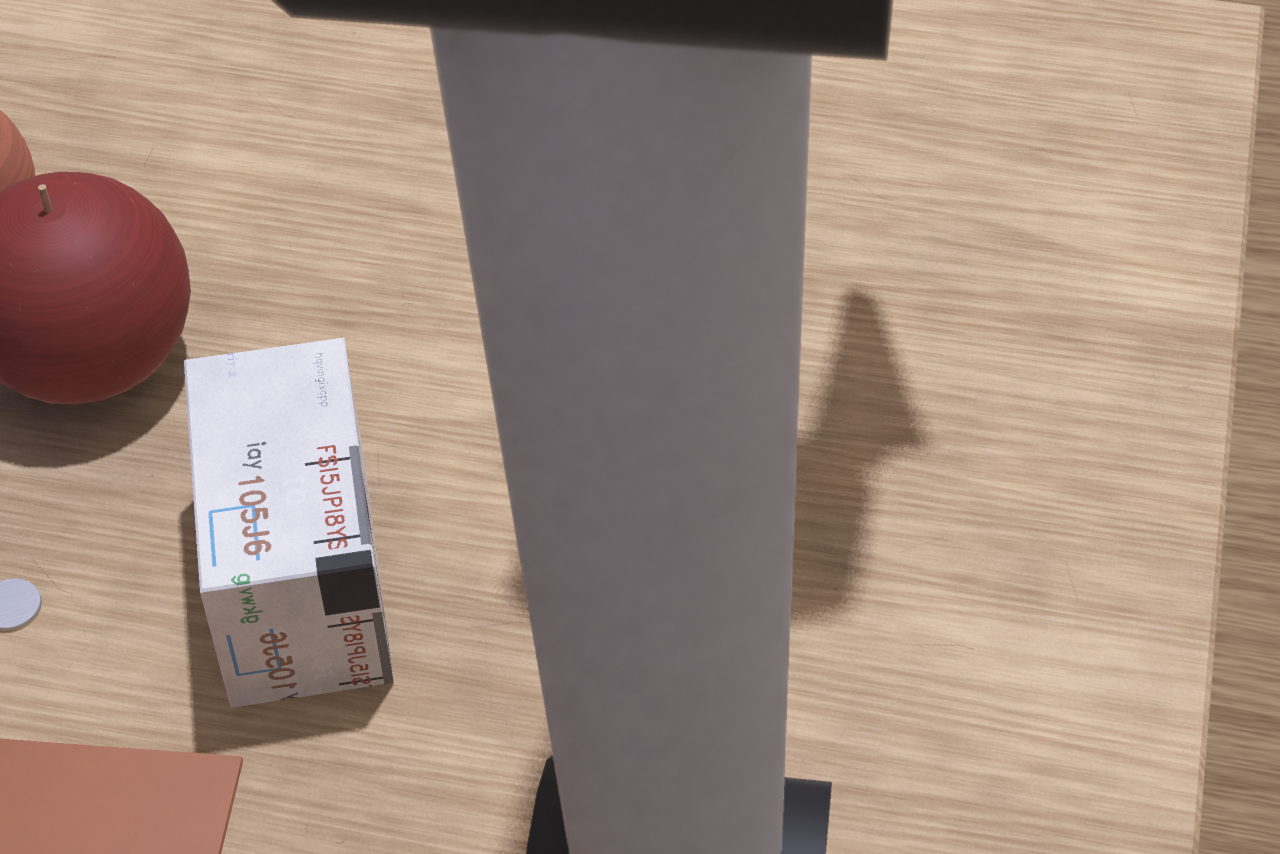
| the point at (983, 656) distance from viewpoint | 0.739 metres |
| the box at (285, 523) distance to camera | 0.700 metres |
| depth of the point at (55, 161) | 0.892 metres |
| distance from the box at (285, 523) to the point at (94, 824) | 0.105 metres |
| estimated depth of the point at (1225, 396) | 0.806 metres |
| the point at (95, 710) z-depth | 0.731 metres |
